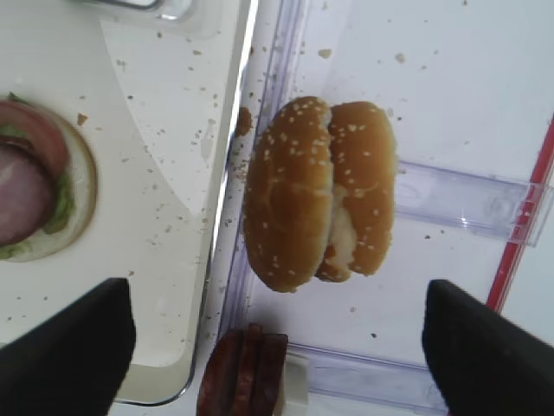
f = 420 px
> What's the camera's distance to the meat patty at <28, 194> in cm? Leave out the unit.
22.1
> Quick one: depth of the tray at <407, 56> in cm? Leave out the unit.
23.8
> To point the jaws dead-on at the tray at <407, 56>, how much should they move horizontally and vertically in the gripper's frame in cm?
right: 7.3, then up: 5.9
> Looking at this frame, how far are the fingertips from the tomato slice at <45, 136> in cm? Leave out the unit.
17.3
